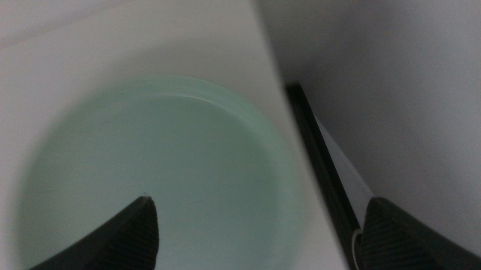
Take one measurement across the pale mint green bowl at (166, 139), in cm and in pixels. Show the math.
Physical size ≈ 18.7 cm
Edge pixels: (28, 172), (297, 172)
Size in pixels = 297 − 28 = 269 px
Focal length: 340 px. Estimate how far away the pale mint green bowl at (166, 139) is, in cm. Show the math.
Distance = focal length × physical size ÷ size in pixels = 340 × 18.7 ÷ 269 = 23.6 cm
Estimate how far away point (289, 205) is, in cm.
23.2
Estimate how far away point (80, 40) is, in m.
0.249
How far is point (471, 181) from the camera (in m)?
0.371
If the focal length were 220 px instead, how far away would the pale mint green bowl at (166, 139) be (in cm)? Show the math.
Distance = focal length × physical size ÷ size in pixels = 220 × 18.7 ÷ 269 = 15.3 cm
